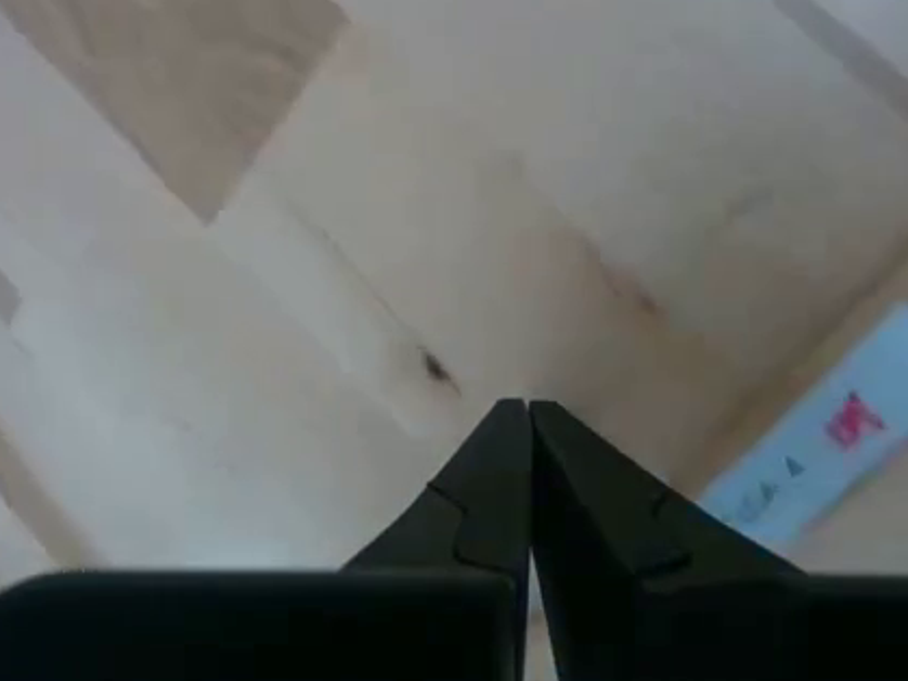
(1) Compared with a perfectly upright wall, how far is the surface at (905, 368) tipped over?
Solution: 86°.
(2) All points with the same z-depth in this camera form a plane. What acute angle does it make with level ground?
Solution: 23°.
